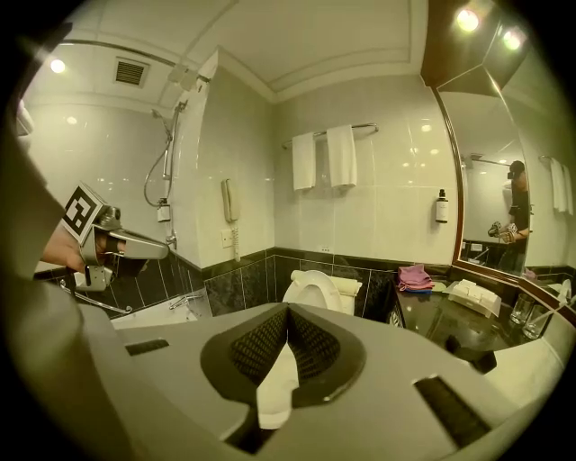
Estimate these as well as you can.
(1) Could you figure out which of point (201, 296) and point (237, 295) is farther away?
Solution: point (237, 295)
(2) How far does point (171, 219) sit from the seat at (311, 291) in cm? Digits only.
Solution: 103.7
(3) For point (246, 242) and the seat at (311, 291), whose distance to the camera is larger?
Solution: point (246, 242)
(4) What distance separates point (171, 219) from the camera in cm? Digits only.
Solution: 77.0
